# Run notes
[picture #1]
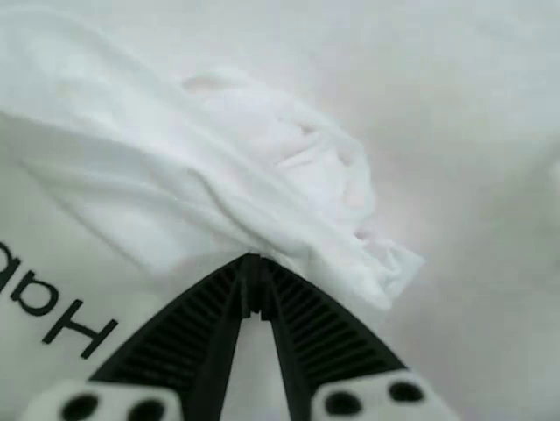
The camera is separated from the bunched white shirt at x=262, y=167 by 15 centimeters.
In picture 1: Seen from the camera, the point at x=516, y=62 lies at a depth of 14 centimeters.
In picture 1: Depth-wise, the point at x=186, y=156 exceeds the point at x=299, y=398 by 6 centimeters.
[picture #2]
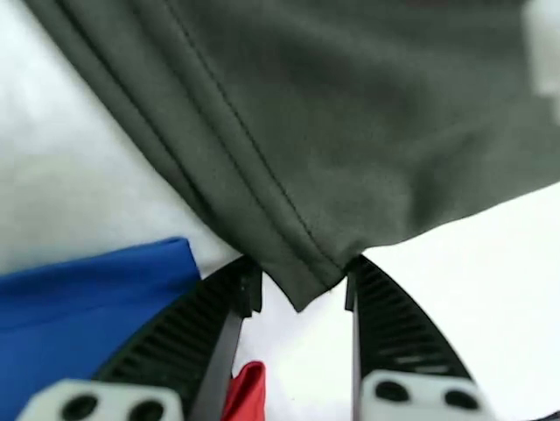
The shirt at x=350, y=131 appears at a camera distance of 11 centimeters.
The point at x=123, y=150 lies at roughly 11 centimeters from the camera.
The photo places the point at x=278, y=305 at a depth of 14 centimeters.
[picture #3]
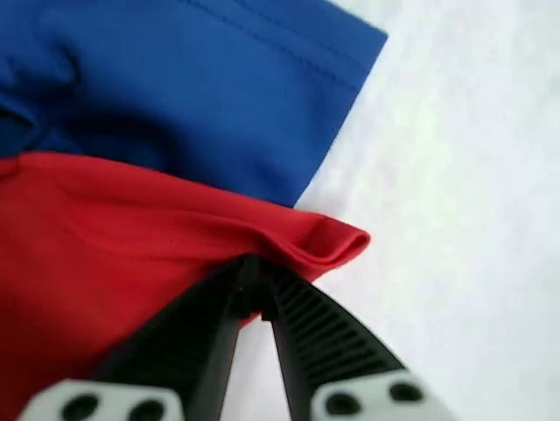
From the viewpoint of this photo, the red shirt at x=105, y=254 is 12 centimeters away.
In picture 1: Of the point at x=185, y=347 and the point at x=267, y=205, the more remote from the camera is the point at x=267, y=205.
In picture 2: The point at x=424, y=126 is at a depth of 11 centimeters.
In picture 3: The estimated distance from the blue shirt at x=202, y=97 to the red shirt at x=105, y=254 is 6 centimeters.
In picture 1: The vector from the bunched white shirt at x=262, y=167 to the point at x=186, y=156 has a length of 3 centimeters.
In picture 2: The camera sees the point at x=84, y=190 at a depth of 11 centimeters.
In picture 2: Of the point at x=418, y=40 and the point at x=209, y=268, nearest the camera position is the point at x=418, y=40.
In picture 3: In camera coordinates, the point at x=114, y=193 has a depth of 12 centimeters.
